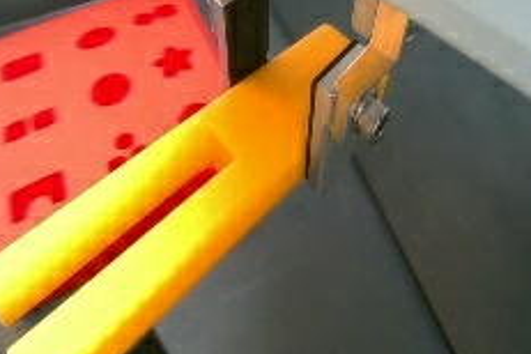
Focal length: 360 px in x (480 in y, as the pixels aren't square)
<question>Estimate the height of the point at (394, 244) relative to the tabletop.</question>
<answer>It's 0.0 cm up.</answer>
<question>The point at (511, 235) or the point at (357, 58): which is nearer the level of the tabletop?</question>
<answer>The point at (511, 235) is lower.</answer>
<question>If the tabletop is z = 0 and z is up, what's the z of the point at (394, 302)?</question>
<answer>It's 0.0 cm up.</answer>
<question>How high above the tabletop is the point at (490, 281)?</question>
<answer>It's 4.2 cm up.</answer>
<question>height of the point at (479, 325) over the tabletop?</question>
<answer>Its height is 2.6 cm.</answer>
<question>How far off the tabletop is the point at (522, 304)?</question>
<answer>It's 5.0 cm up.</answer>
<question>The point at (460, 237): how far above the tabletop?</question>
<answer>It's 4.0 cm up.</answer>
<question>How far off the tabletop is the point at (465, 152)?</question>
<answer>Its height is 6.6 cm.</answer>
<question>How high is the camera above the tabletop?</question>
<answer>It's 28.8 cm up.</answer>
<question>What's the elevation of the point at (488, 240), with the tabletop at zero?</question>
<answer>Its height is 5.2 cm.</answer>
